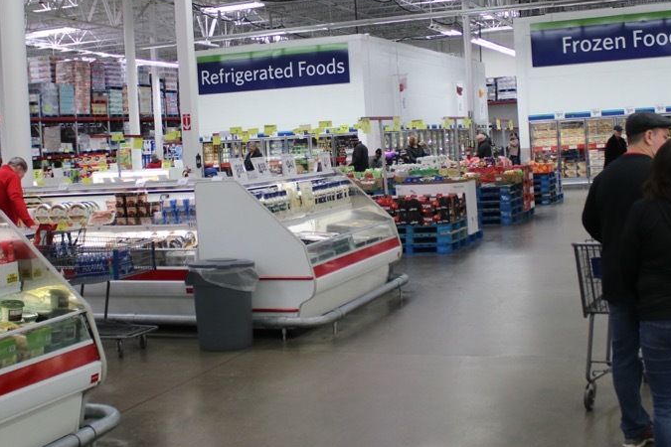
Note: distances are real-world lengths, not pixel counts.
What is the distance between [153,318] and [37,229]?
1535 millimetres

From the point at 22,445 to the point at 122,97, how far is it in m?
15.7

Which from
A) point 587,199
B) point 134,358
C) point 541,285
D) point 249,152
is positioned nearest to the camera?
point 587,199

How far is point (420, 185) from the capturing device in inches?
526

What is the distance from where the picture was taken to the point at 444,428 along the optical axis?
5051mm

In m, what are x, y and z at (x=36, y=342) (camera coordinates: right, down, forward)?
(-1.62, 0.64, 4.58)

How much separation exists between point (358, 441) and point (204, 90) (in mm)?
19039

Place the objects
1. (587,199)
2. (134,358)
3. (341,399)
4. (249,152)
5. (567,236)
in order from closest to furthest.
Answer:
(587,199)
(341,399)
(134,358)
(567,236)
(249,152)

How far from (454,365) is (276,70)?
16.5m

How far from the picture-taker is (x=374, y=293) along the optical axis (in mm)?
8493

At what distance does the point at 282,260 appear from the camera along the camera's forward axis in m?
7.38

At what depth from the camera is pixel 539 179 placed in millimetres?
19136

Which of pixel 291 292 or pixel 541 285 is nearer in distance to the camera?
pixel 291 292

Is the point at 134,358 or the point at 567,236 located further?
the point at 567,236

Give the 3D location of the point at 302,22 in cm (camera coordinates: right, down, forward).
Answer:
(-135, -826, 3404)

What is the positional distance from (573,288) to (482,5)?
22106 millimetres

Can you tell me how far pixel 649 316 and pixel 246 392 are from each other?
10.4ft

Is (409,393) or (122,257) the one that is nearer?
(409,393)

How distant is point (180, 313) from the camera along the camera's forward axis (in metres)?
7.98

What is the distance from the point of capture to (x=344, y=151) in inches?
874

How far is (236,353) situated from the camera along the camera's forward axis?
712 centimetres

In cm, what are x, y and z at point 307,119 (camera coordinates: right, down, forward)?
(-72, -270, 2171)

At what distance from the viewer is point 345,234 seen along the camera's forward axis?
327 inches
